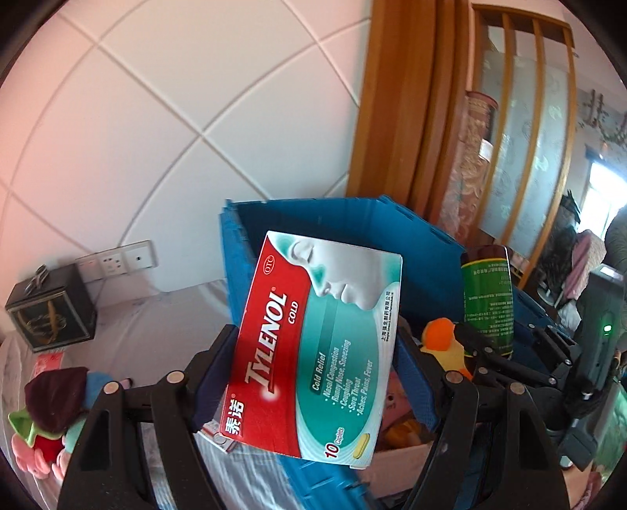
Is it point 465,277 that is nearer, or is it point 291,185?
point 465,277

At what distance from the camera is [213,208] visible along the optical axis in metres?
0.570

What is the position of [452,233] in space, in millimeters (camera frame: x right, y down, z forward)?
(612, -138, 920)

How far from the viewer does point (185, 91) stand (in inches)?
14.76

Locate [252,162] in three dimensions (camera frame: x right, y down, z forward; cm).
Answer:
(-15.2, -26.2, 56.1)

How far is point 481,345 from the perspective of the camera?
0.449 ft

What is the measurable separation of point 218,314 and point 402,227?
49.3 cm

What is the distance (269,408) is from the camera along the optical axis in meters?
0.088

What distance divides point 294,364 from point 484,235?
4.864 ft

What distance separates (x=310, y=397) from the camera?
91 mm

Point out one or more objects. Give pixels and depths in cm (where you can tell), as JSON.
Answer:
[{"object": "blue crate", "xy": [313, 215], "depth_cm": 52.7}, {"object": "bottle", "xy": [488, 298], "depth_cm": 15.0}, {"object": "white cloth", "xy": [156, 325], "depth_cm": 50.3}, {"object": "dark gift box", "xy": [51, 310]}]

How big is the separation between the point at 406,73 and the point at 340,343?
29.84 inches

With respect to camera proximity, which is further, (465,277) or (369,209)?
(369,209)

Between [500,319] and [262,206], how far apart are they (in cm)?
44.2

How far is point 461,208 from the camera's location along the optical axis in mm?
935

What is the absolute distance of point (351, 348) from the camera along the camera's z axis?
0.333 ft

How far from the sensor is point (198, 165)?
492 mm

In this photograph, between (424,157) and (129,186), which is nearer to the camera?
(129,186)
